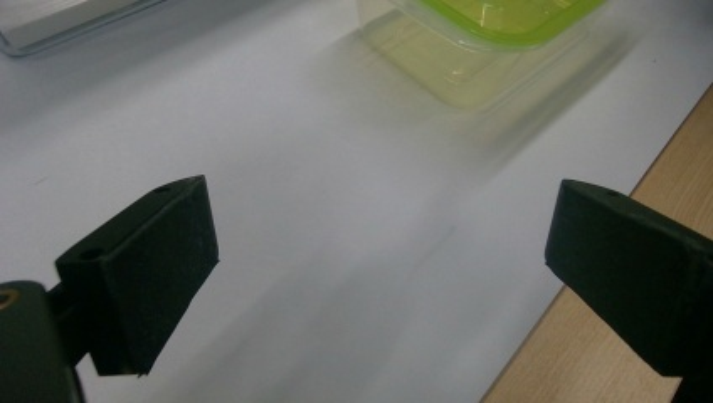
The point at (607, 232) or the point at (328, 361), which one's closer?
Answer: point at (607, 232)
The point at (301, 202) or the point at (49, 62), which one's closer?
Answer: point at (301, 202)
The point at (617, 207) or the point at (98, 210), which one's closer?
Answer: point at (617, 207)
